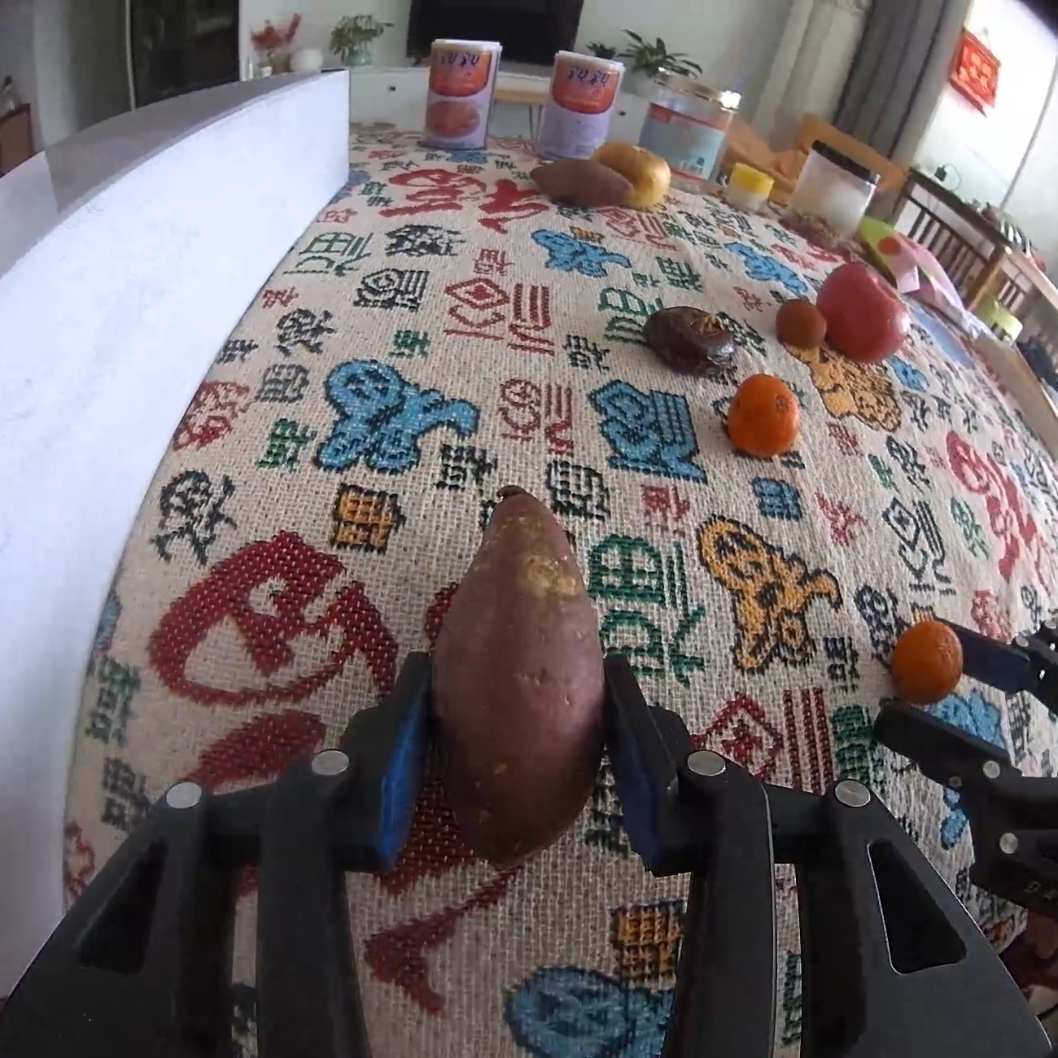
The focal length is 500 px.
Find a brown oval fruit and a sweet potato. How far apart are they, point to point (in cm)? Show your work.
Brown oval fruit: pixel (571, 181), depth: about 29.0 cm
Sweet potato: pixel (518, 648), depth: about 9.6 cm
Gap across the image: about 27.8 cm
Depth gap = 29.0 - 9.6 = 19.4 cm
Total distance = sqrt(gap across the image^2 + depth gap^2) = sqrt(27.8^2 + 19.4^2) = 33.9 cm
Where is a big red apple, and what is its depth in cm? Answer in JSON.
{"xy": [866, 317], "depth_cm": 22.5}
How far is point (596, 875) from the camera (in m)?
0.103
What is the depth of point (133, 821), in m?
0.089
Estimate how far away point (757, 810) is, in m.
0.063
